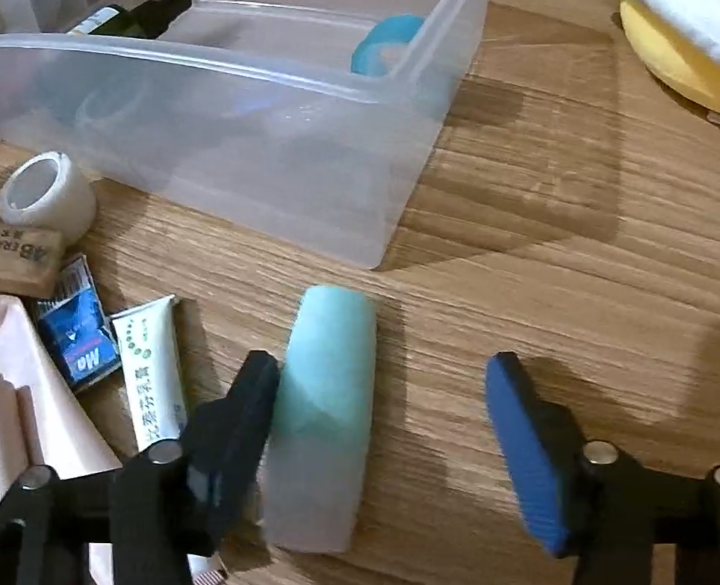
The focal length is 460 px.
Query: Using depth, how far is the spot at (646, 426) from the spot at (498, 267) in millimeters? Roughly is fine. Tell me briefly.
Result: That's roughly 70 mm.
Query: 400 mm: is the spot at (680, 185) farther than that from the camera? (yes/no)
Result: No
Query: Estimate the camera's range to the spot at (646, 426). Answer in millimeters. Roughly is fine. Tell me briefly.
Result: The camera is 115 mm from the spot at (646, 426).
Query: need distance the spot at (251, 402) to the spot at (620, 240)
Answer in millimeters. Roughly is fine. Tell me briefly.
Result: About 134 mm apart.
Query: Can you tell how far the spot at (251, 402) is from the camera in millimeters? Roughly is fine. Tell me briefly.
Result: Roughly 96 mm.
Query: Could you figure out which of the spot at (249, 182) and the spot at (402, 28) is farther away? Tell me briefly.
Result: The spot at (402, 28), by depth.
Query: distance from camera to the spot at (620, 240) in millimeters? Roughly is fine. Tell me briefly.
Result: The spot at (620, 240) sits about 147 mm away.
